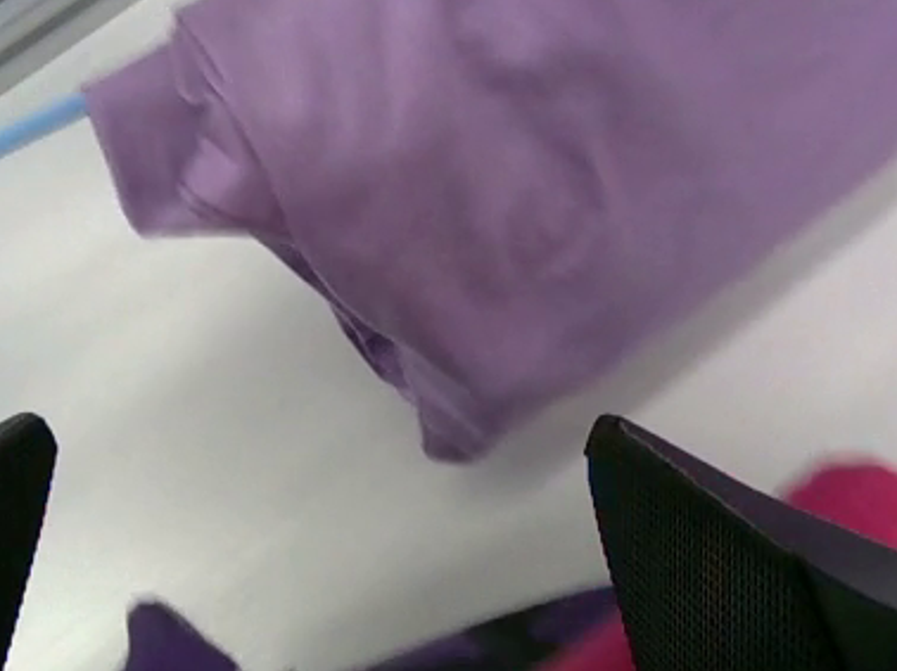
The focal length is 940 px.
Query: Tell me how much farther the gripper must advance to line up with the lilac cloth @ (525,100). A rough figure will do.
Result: 8 cm
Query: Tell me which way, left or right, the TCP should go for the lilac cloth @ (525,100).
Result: right
